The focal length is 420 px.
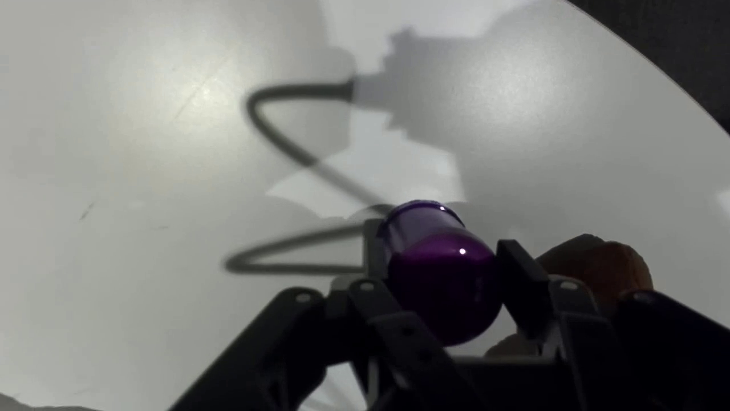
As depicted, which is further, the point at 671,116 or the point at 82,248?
the point at 82,248

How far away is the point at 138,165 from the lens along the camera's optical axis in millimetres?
190

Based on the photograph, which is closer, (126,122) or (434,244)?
(434,244)

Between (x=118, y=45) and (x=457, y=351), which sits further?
(x=457, y=351)

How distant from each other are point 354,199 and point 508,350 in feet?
0.380

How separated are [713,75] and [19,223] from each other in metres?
1.206

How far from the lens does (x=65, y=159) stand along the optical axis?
0.187 m

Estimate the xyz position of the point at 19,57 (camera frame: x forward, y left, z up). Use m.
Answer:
(0.175, 0.144, 0.063)

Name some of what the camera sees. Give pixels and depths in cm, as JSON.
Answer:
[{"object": "glossy purple cup", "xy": [442, 290], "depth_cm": 15.2}]

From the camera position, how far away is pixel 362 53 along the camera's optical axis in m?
0.180

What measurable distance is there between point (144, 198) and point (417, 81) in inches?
5.35

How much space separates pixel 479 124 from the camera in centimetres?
19.1

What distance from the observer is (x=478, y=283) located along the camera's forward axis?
5.99 inches

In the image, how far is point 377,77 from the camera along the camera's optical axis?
0.183 metres

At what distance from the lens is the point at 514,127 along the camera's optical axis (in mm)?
190

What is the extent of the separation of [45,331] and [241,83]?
0.161 meters

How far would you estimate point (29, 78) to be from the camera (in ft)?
0.581

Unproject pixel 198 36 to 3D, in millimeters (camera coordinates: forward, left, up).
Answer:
(175, 70, 72)
